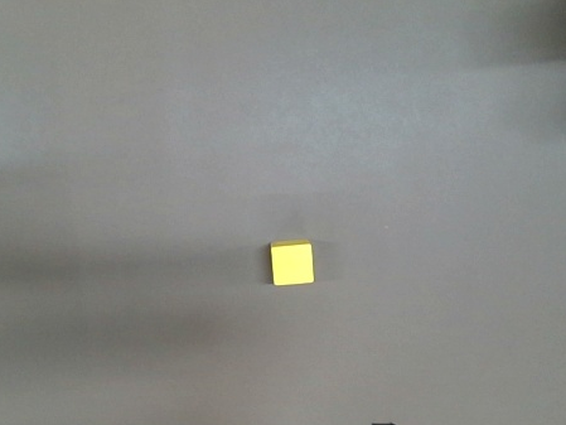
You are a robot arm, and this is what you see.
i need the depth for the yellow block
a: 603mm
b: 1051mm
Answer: a
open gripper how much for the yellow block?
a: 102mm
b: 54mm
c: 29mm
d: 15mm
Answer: b
